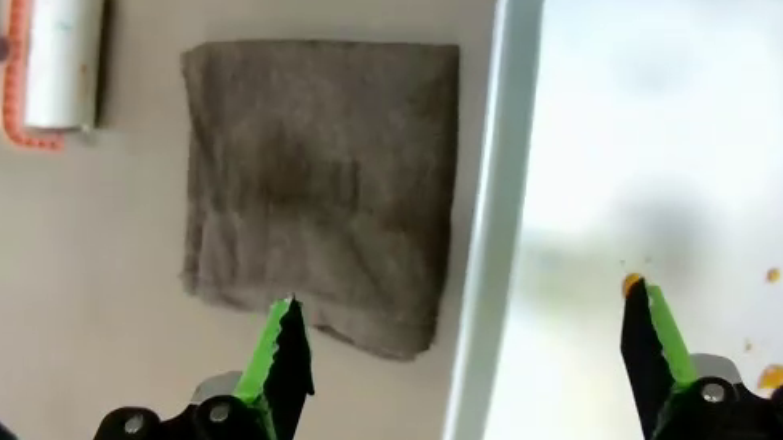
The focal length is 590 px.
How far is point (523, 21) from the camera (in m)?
0.25
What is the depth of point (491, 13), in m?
0.27
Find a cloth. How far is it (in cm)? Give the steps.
Position in the image: (321, 187)
Endpoints: (313, 322), (322, 41)
Size in pixels = sqrt((322 - 313)**2 + (322 - 41)**2) = 281 px
Physical size ~ 14.9 cm
Distance from the camera = focal length * physical size / size in pixels = 590 * 14.9 / 281 = 31.3 cm
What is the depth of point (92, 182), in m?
0.41
